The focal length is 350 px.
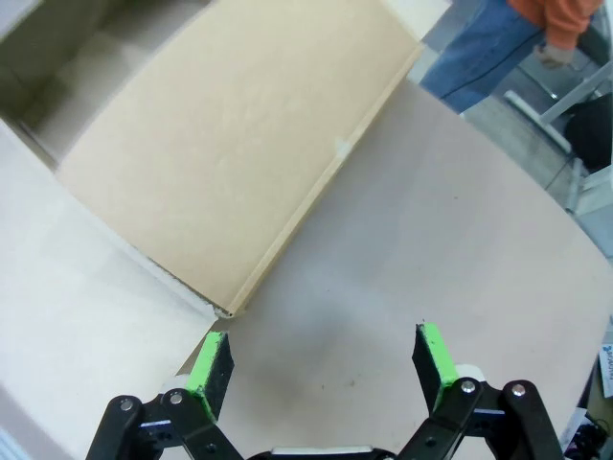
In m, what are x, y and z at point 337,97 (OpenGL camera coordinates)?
(0.018, 0.089, -0.205)

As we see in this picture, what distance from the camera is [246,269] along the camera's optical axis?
0.189 m

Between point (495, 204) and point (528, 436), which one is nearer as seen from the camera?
point (528, 436)

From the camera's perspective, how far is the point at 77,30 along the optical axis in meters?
0.282

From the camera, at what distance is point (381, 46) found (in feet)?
0.713

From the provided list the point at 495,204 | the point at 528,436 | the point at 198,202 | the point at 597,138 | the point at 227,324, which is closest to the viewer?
the point at 528,436

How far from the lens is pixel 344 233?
1.020 ft

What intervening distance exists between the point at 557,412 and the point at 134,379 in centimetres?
44.1

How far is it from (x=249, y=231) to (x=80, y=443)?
0.167 meters

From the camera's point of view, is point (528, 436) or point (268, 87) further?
point (268, 87)

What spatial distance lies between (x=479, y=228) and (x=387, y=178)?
0.365 feet

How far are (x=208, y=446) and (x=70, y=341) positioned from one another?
14.9 cm

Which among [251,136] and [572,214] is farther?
[572,214]

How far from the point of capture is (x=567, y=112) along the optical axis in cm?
147.4

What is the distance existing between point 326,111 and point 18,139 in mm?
233

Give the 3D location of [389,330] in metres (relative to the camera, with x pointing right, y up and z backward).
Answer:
(0.073, -0.083, -0.299)

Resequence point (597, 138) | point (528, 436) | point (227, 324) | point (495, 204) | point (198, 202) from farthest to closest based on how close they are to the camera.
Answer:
1. point (597, 138)
2. point (495, 204)
3. point (227, 324)
4. point (198, 202)
5. point (528, 436)

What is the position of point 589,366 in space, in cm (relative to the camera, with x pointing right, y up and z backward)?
(36.2, -16.5, -31.7)

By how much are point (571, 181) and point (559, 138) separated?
0.240 metres

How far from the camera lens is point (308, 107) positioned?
0.198 metres

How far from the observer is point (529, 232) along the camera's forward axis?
0.337 metres

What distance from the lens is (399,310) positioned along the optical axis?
0.304 meters

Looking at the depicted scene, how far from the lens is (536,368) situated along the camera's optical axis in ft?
1.012
